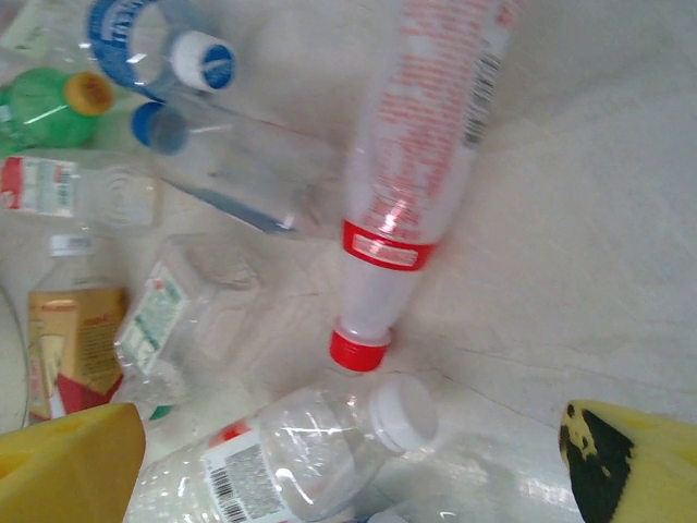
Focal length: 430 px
Question: Operator question: is the red label at (371, 247) to the gripper's left in this view?
A. Yes B. No
Answer: B

Question: Please say if the green bottle is on the left or right of the tool.
A. right B. left
Answer: B

Question: What forward distance along the gripper's pointing direction separates the fingertips from the red label at (371, 247)?
A. 208 millimeters B. 420 millimeters C. 103 millimeters
Answer: C

Question: According to the camera on the gripper, do we move up or down to point at the green bottle?
A. up B. down
Answer: A

Question: how far do the fingers have to go forward to get to the green bottle
A. 592 millimeters B. 274 millimeters
Answer: B

